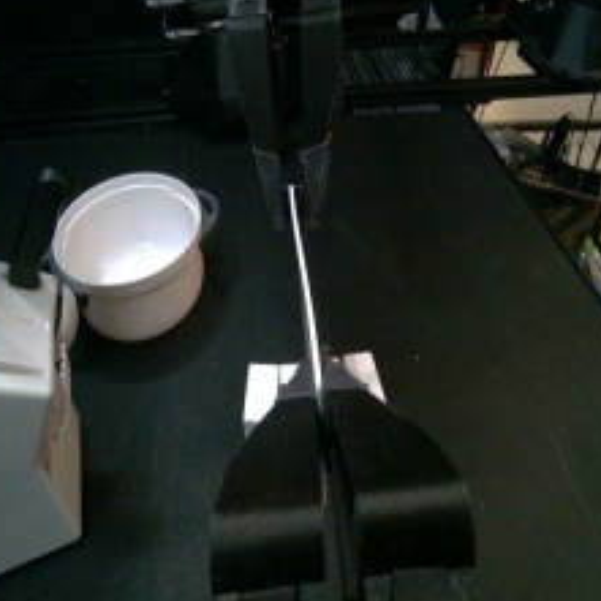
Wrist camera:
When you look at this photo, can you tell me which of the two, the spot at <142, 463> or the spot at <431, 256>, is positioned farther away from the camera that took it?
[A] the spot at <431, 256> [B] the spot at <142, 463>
A

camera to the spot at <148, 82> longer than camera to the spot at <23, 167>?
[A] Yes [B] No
A

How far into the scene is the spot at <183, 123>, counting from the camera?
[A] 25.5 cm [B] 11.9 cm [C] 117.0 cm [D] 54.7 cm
D

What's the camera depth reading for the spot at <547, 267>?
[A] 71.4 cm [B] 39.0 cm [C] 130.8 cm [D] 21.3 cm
B

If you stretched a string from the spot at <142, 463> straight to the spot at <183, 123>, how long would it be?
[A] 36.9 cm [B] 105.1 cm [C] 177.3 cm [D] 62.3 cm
A

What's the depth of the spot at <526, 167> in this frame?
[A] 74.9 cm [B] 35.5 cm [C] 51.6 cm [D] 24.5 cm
A

